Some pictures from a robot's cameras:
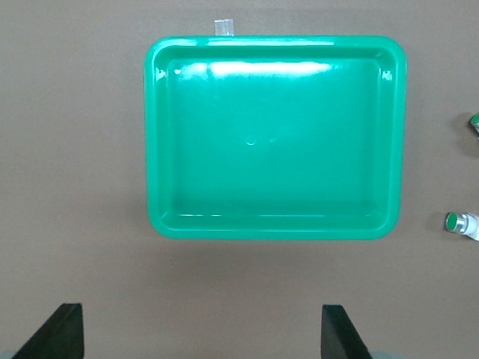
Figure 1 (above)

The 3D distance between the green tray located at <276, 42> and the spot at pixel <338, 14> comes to 3.7 inches.
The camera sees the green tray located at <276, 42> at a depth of 19.9 inches.
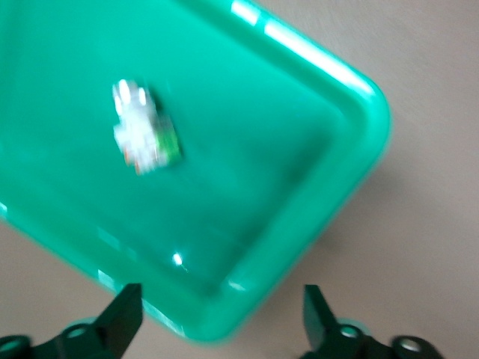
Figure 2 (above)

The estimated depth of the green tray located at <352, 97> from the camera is 7.5 inches.
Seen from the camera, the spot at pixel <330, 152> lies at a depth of 8.4 inches.
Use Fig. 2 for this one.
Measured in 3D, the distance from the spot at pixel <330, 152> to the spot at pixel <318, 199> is 1.4 inches.
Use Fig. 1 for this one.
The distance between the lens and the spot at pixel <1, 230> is 23.0 inches.
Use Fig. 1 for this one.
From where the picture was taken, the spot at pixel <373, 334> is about 24.2 inches away.
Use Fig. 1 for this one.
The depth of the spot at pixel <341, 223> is 22.4 inches.
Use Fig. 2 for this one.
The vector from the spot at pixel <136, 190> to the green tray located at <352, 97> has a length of 7.7 inches.
